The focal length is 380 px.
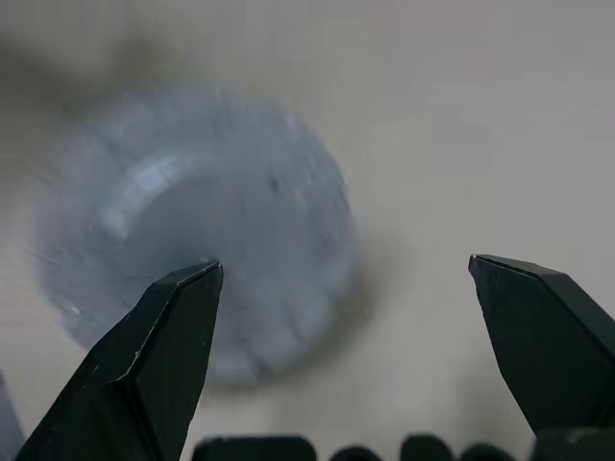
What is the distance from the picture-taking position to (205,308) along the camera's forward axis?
90 millimetres

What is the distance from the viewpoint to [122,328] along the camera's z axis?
6.6 cm

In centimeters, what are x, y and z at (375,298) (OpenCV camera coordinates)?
(3.0, 2.8, 15.9)

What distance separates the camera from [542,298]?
0.242 feet

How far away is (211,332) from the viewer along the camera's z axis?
9.5 cm

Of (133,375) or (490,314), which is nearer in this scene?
(133,375)

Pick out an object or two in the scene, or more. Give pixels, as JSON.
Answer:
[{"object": "lid", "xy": [211, 221]}]

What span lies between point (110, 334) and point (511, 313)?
81 millimetres

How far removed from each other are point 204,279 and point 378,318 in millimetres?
89

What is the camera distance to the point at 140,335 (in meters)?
0.064

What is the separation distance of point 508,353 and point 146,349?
74 millimetres

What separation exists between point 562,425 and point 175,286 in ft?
0.252

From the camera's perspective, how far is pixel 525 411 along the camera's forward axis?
7.7 cm

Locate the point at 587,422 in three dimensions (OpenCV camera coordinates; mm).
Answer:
(48, 32, 63)

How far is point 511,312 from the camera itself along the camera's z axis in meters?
0.082

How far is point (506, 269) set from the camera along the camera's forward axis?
3.41 inches
